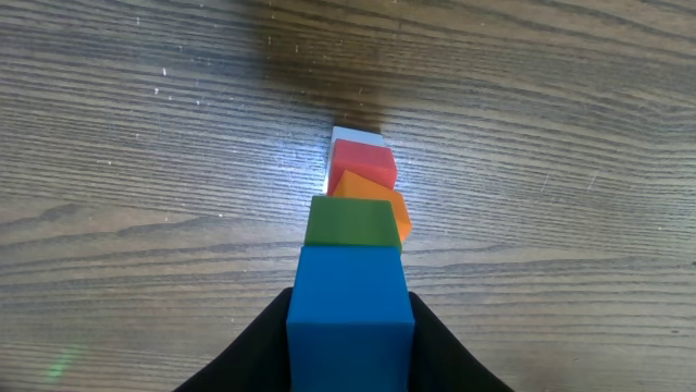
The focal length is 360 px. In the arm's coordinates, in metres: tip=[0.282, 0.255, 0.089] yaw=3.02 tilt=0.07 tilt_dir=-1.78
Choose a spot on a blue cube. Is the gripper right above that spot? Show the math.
Blue cube: at (348, 288)
Going straight down, the gripper lands at: (347, 309)
Offset right in the image ≈ 0.001 m
Offset up in the image ≈ 0.018 m
Image right, in the arm's axes = (cos(yaw), sin(yaw)) = (cos(3.02), sin(3.02)) = (-0.993, 0.121)
Image up, in the arm's axes = (-sin(yaw), cos(yaw)) = (-0.121, -0.993)
Move = offset right × image right + offset up × image up = 0.001 × (-0.993, 0.121) + 0.018 × (-0.121, -0.993) = (-0.003, -0.018) m
Target = tip + move = (0.282, 0.255) + (-0.003, -0.018) = (0.279, 0.237) m
Distance to move = √((-0.003)² + (-0.018)²) = 0.018 m
Lined up (within 0.02 m)? 0.018 < 0.02, so yes
